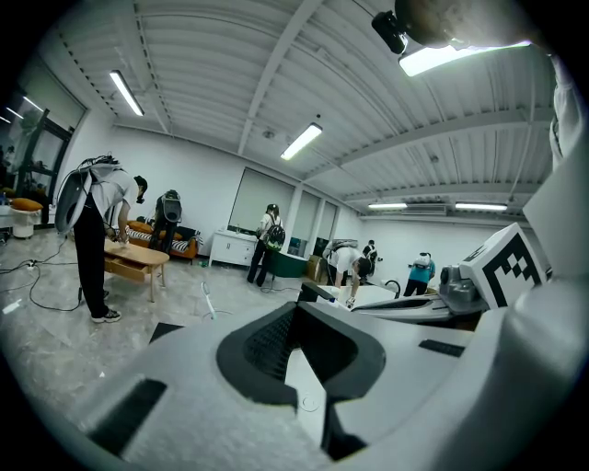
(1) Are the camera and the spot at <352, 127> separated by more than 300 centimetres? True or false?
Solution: False.
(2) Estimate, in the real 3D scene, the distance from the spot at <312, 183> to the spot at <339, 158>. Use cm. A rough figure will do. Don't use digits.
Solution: One hundred forty-seven centimetres.
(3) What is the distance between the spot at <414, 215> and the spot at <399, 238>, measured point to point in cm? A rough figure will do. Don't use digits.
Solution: Ninety-five centimetres.
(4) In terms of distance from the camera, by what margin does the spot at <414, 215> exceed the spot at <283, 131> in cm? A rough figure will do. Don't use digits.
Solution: One hundred twenty-nine centimetres.
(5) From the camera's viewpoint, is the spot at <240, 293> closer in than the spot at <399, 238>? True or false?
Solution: True.
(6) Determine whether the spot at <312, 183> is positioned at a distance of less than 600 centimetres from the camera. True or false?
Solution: True.
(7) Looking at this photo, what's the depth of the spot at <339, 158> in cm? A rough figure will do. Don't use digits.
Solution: Two hundred sixty-one centimetres.
